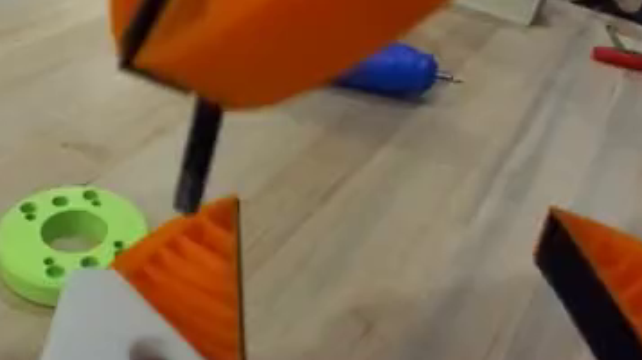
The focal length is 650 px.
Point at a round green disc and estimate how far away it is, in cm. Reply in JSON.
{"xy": [71, 225], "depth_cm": 40.6}
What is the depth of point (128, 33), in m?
0.09
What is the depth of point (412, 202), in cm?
48.9
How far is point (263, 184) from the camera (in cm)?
48.3
